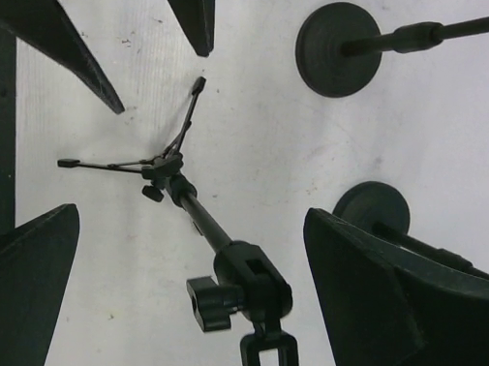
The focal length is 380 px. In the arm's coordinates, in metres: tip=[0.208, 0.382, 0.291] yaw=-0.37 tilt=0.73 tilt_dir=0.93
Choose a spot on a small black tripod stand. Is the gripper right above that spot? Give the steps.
Small black tripod stand: at (253, 289)
Spot straight below the gripper: (133, 139)
Error right in the picture ~ 0.016 m
Error up in the picture ~ -0.020 m
Picture right, in the arm's axes = (cos(yaw), sin(yaw)) = (cos(-0.37), sin(-0.37)) = (0.932, -0.362)
Picture up, in the arm's axes = (-sin(yaw), cos(yaw)) = (0.362, 0.932)
Move = error right * picture right + error up * picture up = 0.016 * (0.932, -0.362) + (-0.020) * (0.362, 0.932) = (0.008, -0.024) m
Target = tip + move = (0.208, 0.382) + (0.008, -0.024) = (0.216, 0.358) m
Length of the move = sqrt(0.008**2 + (-0.024)**2) = 0.025 m
Lined up (within 0.02 m)? 0.025 >= 0.02, so no
